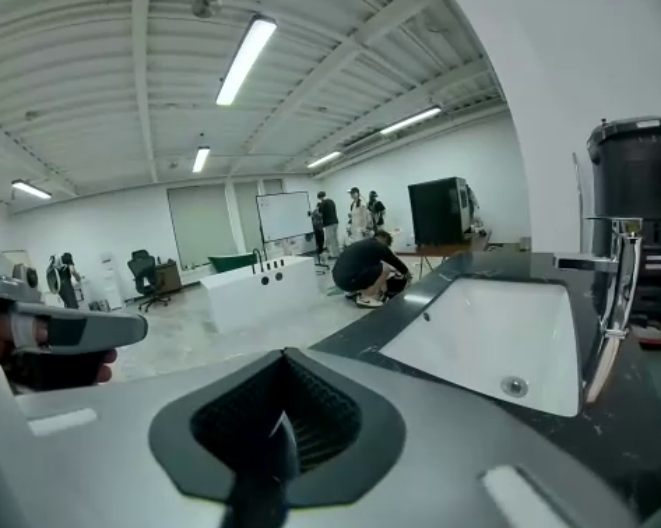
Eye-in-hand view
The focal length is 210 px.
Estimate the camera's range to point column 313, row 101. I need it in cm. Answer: 283
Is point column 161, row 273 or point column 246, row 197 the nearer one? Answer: point column 161, row 273
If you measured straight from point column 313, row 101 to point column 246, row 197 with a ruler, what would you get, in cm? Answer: 279
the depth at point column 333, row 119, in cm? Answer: 365
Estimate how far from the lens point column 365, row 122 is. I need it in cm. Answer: 374
